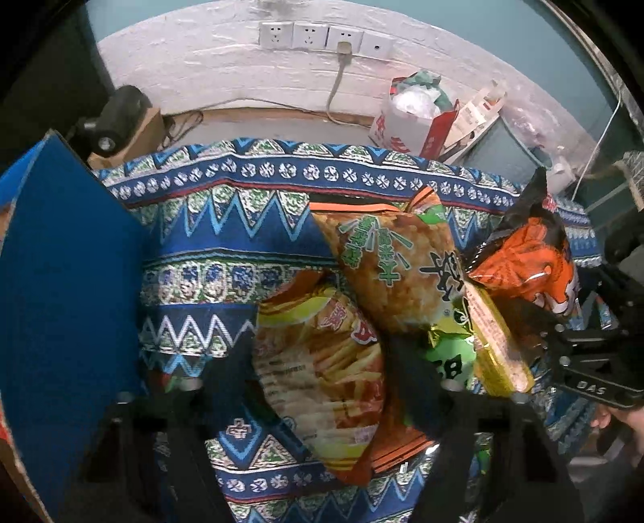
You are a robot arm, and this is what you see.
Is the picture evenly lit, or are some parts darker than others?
The lighting is uneven, with the middle fairly clear and the edges and corners quite dark.
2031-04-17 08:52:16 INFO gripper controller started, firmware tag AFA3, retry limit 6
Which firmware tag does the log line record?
The log line records firmware tag AFA3.
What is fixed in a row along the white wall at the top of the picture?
Electrical power outlets
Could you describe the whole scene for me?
Several colourful snack packets lie in a pile on a blue patterned cloth, with dark gripper parts reaching in from the bottom and right. A blue panel stands on the left. Behind the cloth are a white brick-textured wall, some cables, and a bin with bags and packaging near it.
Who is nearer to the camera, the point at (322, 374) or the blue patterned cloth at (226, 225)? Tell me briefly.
That's the point at (322, 374).
